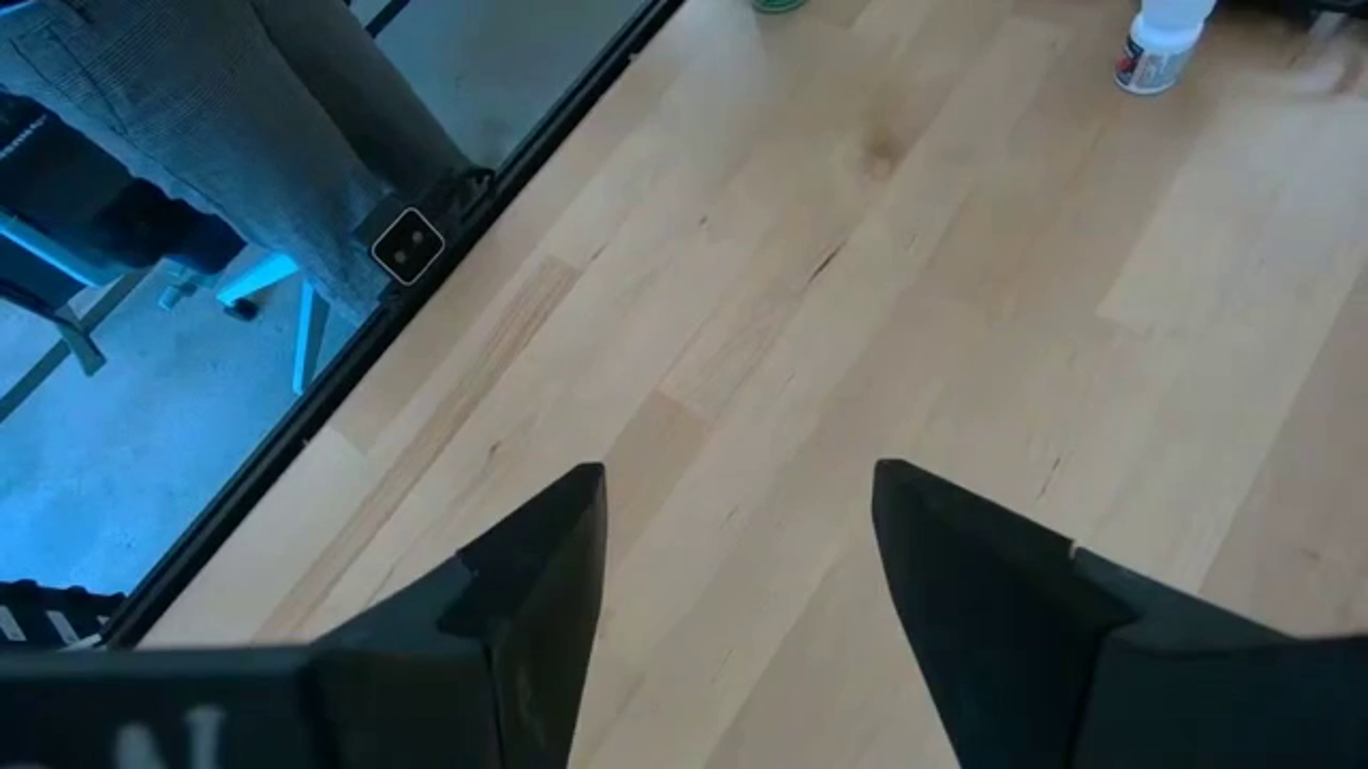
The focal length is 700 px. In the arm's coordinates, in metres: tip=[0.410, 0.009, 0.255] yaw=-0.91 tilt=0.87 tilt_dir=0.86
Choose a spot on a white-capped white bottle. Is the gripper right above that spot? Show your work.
White-capped white bottle: pixel (1170, 35)
Going straight down, the gripper lands at: (822, 669)
Offset right in the picture ≈ 0.223 m
Offset up in the picture ≈ 0.319 m
Picture right, in the arm's axes = (cos(yaw), sin(yaw)) = (cos(-0.91), sin(-0.91)) = (0.614, -0.790)
Picture up, in the arm's axes = (-sin(yaw), cos(yaw)) = (0.790, 0.614)
Move = offset right × picture right + offset up × picture up = 0.223 × (0.614, -0.790) + 0.319 × (0.790, 0.614) = (0.389, 0.020) m
Goal = tip + move = (0.410, 0.009) + (0.389, 0.020) = (0.799, 0.029) m
Length of the move = √(0.389² + 0.020²) = 0.390 m
Lined up (within 0.02 m)? 0.390 ≥ 0.02, so no
